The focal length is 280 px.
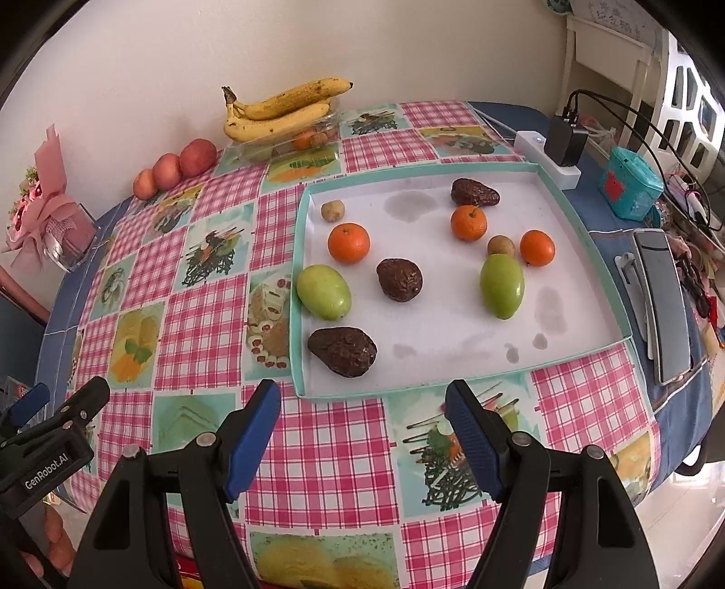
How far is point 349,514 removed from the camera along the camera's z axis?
0.165m

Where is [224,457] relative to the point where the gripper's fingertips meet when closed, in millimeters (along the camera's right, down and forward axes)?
(-40, 5, -64)

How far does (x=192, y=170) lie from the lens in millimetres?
417

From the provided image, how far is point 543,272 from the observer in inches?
9.06

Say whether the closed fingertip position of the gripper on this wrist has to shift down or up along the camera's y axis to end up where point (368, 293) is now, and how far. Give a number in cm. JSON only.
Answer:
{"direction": "up", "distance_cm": 5.3}

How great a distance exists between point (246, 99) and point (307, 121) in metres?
0.204

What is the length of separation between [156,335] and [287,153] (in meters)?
0.344

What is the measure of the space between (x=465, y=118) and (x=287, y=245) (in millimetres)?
397

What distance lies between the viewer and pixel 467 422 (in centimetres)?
8.6

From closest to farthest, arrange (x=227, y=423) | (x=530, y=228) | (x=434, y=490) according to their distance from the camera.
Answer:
(x=227, y=423) < (x=434, y=490) < (x=530, y=228)

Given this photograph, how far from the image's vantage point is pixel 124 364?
0.263 meters

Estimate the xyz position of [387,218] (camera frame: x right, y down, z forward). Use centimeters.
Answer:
(2.8, -10.0, 28.7)

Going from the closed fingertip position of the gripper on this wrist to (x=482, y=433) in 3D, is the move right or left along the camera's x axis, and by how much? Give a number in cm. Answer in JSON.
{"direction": "right", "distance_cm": 3.6}

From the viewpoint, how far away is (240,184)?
37.1cm

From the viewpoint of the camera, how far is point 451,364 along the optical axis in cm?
21.0

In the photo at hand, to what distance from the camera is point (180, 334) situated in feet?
0.878

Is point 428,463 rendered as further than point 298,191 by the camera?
No

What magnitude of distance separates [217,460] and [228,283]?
25.7 centimetres

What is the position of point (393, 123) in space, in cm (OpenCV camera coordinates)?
(5.6, -32.7, 40.4)

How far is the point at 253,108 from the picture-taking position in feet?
1.116

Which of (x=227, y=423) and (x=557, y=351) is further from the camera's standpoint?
(x=557, y=351)

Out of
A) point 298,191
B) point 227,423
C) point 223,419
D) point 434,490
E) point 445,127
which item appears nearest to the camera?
point 227,423

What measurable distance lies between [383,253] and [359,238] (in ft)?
0.111

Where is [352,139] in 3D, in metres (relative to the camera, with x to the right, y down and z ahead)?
(-0.014, -0.279, 0.391)

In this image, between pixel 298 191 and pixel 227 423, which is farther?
pixel 298 191

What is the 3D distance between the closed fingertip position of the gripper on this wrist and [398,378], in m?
0.089

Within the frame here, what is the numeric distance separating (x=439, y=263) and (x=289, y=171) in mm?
260
